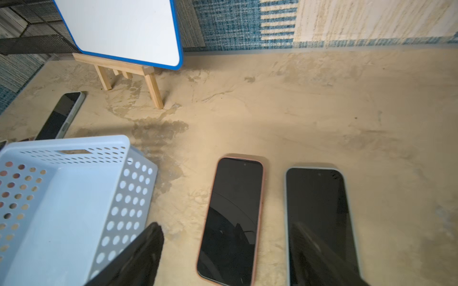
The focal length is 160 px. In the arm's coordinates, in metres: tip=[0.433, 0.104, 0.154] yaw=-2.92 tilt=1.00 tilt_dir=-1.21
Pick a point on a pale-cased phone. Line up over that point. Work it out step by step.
Pale-cased phone: at (319, 210)
Where the gripper would land: (248, 237)
Offset right in the picture: about 0.092 m
Offset up in the picture: about 0.029 m
Picture right, in the arm's axes = (cos(yaw), sin(yaw)) = (cos(-2.92), sin(-2.92)) = (-0.976, -0.220)
Picture up, in the arm's axes = (-sin(yaw), cos(yaw)) = (0.220, -0.976)
Move = offset right * picture right + offset up * picture up = 0.092 * (-0.976, -0.220) + 0.029 * (0.220, -0.976) = (-0.083, -0.049) m
Target = tip + move = (0.433, 0.104) + (-0.083, -0.049) = (0.350, 0.055) m
Length of the move = sqrt((-0.083)^2 + (-0.049)^2) = 0.096 m
Lined up before moving (within 0.02 m)? 0.096 >= 0.02, so no
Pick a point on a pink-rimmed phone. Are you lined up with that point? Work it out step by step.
Pink-rimmed phone: at (232, 218)
Where the gripper would land: (248, 237)
Offset right in the picture: about -0.020 m
Offset up in the picture: about 0.022 m
Picture right, in the arm's axes = (cos(yaw), sin(yaw)) = (cos(-2.92), sin(-2.92)) = (-0.976, -0.220)
Picture up, in the arm's axes = (-sin(yaw), cos(yaw)) = (0.220, -0.976)
Move = offset right * picture right + offset up * picture up = -0.020 * (-0.976, -0.220) + 0.022 * (0.220, -0.976) = (0.024, -0.017) m
Target = tip + move = (0.433, 0.104) + (0.024, -0.017) = (0.457, 0.087) m
Length of the move = sqrt(0.024^2 + (-0.017)^2) = 0.029 m
Lined up (within 0.02 m)? 0.029 >= 0.02, so no
